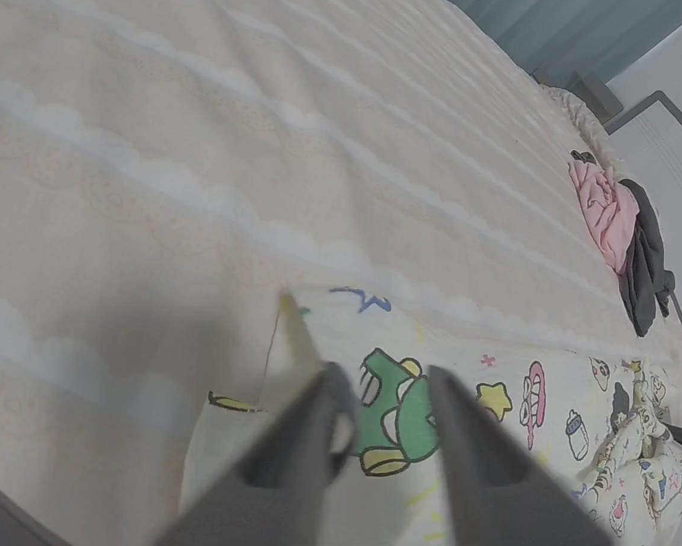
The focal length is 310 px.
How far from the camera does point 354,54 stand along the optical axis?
9.21 inches

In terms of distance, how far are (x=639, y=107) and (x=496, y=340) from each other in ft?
5.661

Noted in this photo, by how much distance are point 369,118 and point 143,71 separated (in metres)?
0.148

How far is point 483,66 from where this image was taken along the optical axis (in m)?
0.500

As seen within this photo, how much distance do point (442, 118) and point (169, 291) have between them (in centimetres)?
28.2

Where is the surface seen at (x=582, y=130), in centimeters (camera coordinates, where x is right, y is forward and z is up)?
(90.4, 86.1, 50.5)

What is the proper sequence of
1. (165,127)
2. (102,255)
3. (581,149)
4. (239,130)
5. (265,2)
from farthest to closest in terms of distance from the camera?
1. (581,149)
2. (265,2)
3. (239,130)
4. (165,127)
5. (102,255)

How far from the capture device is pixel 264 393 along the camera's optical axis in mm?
109

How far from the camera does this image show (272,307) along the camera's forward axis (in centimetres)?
12.3

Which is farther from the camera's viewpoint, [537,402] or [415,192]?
[415,192]

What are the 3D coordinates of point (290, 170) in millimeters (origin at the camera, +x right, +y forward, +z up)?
(-26, 151, 51)

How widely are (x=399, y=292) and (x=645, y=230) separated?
0.577m

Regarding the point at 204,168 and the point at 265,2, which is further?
the point at 265,2

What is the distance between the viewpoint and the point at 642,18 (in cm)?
75.1

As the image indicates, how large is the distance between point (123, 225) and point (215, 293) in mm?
42

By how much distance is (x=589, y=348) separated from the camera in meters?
0.252

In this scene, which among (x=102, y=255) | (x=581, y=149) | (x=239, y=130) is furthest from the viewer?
(x=581, y=149)

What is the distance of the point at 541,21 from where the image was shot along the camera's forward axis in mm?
923

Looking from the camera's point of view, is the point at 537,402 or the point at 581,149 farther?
the point at 581,149

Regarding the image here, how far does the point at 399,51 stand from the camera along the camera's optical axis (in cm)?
29.3

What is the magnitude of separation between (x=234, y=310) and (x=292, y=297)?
0.077 ft

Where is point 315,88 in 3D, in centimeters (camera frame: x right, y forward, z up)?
(-2.0, 18.5, 12.2)

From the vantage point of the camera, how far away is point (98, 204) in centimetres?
9.9
